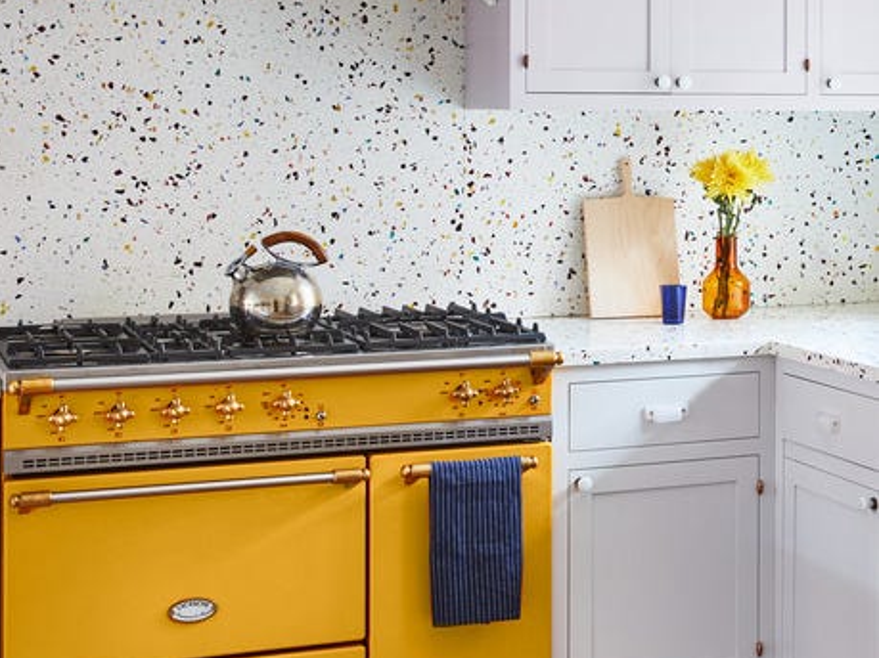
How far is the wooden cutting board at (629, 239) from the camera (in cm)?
393.8
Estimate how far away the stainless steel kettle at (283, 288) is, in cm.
325.2
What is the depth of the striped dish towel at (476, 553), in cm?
321.9
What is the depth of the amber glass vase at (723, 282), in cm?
388.7
